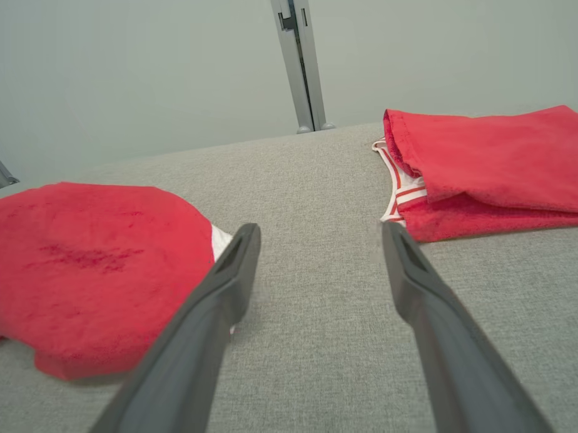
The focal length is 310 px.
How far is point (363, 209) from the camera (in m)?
0.284
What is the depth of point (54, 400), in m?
0.199
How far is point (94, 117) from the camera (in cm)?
84.0
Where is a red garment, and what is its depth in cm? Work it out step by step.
Pixel: (64, 266)
Edges: (61, 183), (61, 378)
Size in the image = 378 - 183 = 195 px
True size: about 13.7 cm
Distance = focal length * true size / size in the image = 310 * 13.7 / 195 = 21.8 cm
